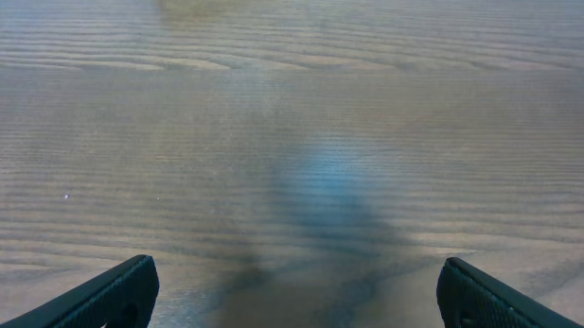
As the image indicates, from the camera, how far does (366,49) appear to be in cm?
31.1

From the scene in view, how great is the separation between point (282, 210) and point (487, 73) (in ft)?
0.81

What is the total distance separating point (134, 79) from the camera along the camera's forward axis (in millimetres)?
278

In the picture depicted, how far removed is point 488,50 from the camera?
0.32 metres

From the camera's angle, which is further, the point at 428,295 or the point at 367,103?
the point at 367,103

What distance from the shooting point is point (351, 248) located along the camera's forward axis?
0.20m

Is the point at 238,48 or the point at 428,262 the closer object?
the point at 428,262

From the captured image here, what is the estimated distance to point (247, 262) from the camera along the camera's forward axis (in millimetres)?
193

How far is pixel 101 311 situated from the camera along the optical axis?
2.76 inches

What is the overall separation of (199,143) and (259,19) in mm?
174

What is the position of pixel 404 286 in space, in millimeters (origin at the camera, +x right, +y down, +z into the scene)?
(69, 76, 188)

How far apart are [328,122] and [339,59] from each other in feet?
0.28

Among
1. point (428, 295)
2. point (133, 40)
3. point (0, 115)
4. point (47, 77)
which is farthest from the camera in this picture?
point (133, 40)

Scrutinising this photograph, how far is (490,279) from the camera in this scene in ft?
0.25

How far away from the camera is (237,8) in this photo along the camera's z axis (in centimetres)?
34.6

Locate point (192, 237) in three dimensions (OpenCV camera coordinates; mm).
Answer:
(-65, 48, 201)

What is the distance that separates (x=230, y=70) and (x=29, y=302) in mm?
222

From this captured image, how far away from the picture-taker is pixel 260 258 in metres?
0.20

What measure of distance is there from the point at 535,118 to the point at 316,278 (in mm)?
242

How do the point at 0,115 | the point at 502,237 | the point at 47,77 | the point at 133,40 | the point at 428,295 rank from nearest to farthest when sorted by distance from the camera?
1. the point at 428,295
2. the point at 502,237
3. the point at 0,115
4. the point at 47,77
5. the point at 133,40

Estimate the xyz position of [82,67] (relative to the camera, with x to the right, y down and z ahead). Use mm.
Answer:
(-195, -90, 285)

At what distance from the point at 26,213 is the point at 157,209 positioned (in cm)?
8.6
